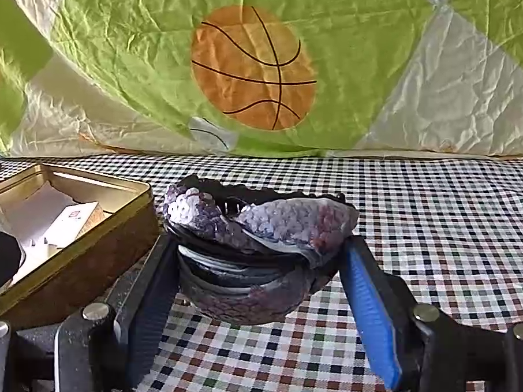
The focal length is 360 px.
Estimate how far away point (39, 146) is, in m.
0.514
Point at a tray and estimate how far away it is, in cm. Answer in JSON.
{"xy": [93, 244], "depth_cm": 23.5}
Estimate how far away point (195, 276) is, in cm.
10.3
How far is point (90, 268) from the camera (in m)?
0.233
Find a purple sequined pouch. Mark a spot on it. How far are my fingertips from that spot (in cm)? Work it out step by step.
Where the fingertips would meet: at (261, 248), depth ≈ 12.9 cm
Purple sequined pouch: at (261, 221), depth ≈ 11.1 cm
Forward = object depth - fingertip depth = 11.1 - 12.9 = -1.8 cm
Right of the fingertips ≈ 0.0 cm
Down from the fingertips ≈ -1.4 cm
Total distance = √(forward² + right² + down²) = √((-1.8)² + 0.0² + (-1.4)²) = 2.3 cm
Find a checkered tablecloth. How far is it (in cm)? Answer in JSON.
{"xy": [486, 244], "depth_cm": 26.3}
